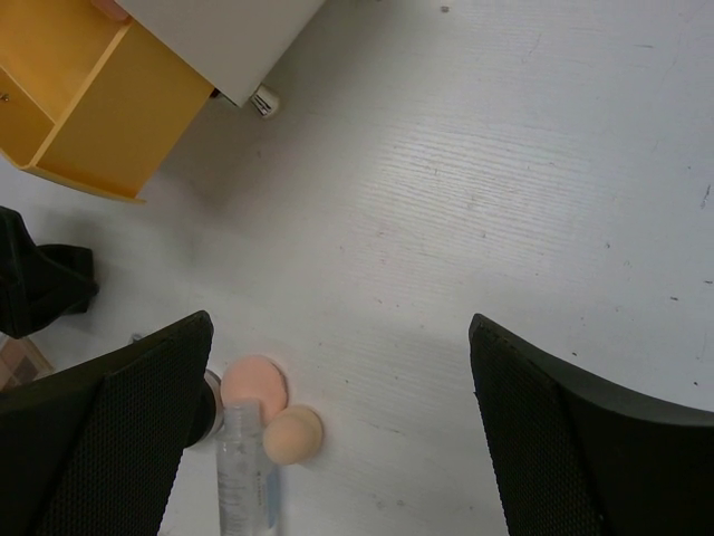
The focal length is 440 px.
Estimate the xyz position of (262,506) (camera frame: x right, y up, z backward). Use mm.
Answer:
(-70, -172, -322)

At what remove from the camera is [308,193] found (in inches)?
14.17

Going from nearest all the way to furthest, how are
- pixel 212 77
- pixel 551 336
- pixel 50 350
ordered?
1. pixel 212 77
2. pixel 551 336
3. pixel 50 350

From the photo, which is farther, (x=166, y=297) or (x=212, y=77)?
(x=166, y=297)

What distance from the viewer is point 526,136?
315mm

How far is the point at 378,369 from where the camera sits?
333mm

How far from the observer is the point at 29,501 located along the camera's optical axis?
0.069 m

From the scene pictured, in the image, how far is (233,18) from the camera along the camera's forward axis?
24.1 cm

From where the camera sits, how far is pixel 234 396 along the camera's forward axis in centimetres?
35.2

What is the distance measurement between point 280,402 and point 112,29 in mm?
296

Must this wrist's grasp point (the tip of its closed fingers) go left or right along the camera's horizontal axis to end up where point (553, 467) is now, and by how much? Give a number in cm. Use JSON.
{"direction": "right", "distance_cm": 4.5}

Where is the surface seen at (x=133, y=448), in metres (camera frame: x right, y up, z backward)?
(-0.051, -0.039, -0.098)

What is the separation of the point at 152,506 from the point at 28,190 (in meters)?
0.472

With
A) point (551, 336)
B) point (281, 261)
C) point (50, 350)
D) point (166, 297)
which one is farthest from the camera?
point (50, 350)

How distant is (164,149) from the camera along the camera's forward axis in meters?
0.274

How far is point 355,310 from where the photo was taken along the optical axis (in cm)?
34.1

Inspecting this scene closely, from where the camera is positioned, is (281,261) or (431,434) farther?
(281,261)

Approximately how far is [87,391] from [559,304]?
290 mm

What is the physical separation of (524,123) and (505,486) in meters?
0.275

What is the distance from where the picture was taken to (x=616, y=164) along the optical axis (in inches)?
11.68

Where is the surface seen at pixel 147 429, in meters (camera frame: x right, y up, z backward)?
(-0.051, -0.037, -0.105)

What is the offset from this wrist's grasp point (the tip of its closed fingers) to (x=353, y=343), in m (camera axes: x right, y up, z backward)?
(0.003, -0.037, -0.190)

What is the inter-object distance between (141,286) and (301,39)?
0.860ft

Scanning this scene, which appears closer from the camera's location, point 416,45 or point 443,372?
point 443,372

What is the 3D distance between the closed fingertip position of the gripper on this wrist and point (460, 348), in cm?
19.0

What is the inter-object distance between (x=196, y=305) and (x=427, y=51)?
284 millimetres

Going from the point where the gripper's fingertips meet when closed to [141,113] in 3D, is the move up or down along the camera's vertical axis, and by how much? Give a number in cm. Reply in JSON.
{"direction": "up", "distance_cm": 10.7}
